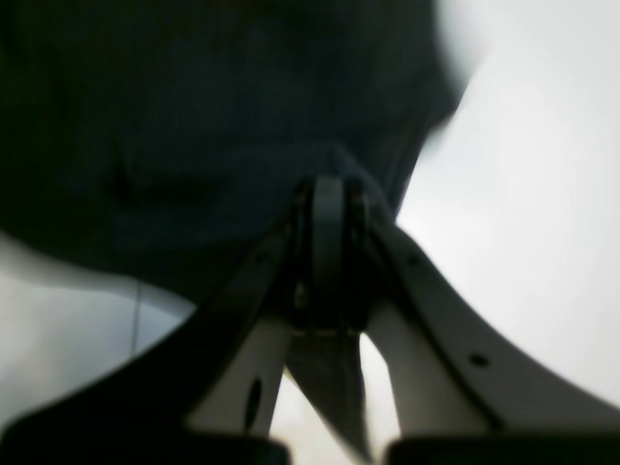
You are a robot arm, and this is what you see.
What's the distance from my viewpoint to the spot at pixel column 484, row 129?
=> roughly 19.0 centimeters
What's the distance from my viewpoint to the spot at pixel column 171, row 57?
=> roughly 18.7 centimeters
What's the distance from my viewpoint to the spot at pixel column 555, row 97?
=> roughly 18.3 centimeters
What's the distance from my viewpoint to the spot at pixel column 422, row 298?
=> roughly 6.9 centimeters
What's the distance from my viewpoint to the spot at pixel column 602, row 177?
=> roughly 18.9 centimeters
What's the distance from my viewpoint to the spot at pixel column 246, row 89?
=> roughly 18.5 centimeters
